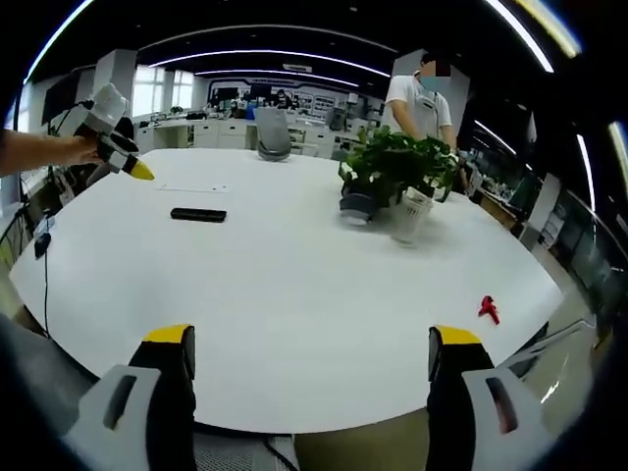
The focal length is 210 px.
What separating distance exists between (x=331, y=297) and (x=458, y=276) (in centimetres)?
36.0

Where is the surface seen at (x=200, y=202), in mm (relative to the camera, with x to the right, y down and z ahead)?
(-305, -91, 502)

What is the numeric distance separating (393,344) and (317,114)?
5.279 metres

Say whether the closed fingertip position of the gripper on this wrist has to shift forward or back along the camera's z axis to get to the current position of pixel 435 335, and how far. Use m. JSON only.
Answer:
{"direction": "back", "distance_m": 0.041}

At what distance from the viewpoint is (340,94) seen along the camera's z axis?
13.969 ft

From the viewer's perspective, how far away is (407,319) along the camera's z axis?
30.7cm

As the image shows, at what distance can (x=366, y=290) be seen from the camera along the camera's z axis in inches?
13.84

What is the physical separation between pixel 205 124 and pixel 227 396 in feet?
9.391

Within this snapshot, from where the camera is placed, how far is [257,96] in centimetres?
398.8

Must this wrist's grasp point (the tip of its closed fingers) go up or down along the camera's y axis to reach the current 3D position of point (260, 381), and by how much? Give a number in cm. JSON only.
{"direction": "down", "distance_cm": 11.7}

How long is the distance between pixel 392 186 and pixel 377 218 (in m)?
0.117

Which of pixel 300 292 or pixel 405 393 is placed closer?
pixel 405 393

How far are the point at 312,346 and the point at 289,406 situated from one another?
0.091 metres

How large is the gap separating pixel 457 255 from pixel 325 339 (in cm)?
49.3

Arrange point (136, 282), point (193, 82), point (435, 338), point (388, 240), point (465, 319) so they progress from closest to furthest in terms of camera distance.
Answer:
point (435, 338)
point (136, 282)
point (465, 319)
point (388, 240)
point (193, 82)

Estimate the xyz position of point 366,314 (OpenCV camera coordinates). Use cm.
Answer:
(8.7, 12.6, 30.8)

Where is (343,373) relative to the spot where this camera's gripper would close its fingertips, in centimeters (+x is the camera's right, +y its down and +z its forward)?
(2.9, 12.1, 9.3)

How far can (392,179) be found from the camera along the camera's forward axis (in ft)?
1.701

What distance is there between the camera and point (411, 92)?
0.910 m

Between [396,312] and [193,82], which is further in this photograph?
[193,82]

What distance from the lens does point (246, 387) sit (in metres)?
0.185

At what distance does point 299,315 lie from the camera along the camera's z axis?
0.946 feet

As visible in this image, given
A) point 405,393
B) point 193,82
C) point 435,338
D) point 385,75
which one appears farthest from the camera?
point 193,82

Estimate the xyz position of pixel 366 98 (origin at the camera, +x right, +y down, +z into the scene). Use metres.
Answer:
(1.352, -3.439, 4.240)

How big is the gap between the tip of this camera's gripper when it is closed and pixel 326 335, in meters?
0.164

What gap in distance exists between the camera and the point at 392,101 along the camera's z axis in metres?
0.942

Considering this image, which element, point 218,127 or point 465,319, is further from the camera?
point 218,127
